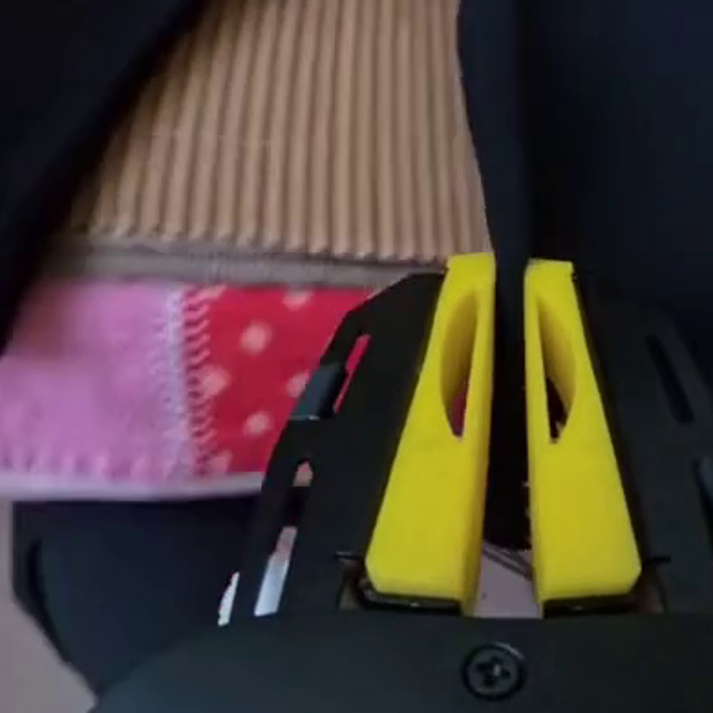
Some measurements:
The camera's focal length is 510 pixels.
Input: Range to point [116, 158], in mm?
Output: 158 millimetres
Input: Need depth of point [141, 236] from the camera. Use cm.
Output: 16.2 centimetres
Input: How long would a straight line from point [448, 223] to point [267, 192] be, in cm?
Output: 6.5 centimetres
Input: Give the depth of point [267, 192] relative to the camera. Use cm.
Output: 17.0 centimetres
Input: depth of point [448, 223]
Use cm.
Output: 18.2 centimetres
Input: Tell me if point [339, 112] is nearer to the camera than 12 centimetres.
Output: no
